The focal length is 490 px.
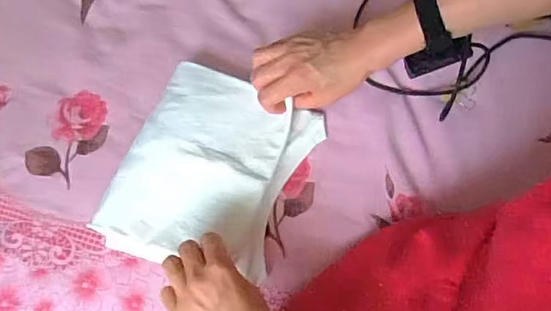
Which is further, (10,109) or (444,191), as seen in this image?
(10,109)

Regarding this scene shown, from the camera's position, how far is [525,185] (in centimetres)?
58.0

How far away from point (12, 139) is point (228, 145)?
0.287 m

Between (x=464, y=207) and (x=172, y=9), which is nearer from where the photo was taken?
(x=464, y=207)

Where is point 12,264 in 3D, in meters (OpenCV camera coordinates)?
(-0.301, 0.125, 0.566)

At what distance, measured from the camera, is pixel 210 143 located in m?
0.577

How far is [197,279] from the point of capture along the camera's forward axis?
444 millimetres

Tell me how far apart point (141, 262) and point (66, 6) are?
40.4cm

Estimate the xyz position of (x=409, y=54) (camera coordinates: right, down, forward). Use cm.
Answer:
(14.0, -10.5, 51.5)

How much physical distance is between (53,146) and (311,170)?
326 mm

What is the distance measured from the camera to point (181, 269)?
0.462m

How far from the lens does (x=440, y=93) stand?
612 mm

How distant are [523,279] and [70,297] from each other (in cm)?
46.2

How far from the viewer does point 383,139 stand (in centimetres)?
59.6

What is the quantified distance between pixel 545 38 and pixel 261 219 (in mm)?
417

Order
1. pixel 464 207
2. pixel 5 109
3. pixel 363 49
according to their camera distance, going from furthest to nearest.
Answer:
pixel 5 109, pixel 464 207, pixel 363 49

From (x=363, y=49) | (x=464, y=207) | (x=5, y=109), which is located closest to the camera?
(x=363, y=49)

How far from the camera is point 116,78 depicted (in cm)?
66.1

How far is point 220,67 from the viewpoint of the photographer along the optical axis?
0.631m

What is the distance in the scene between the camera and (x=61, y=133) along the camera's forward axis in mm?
629

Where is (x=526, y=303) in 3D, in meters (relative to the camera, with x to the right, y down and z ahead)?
(0.146, 0.086, 0.286)

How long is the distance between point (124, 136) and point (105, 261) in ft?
0.519

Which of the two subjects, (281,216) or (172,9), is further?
(172,9)
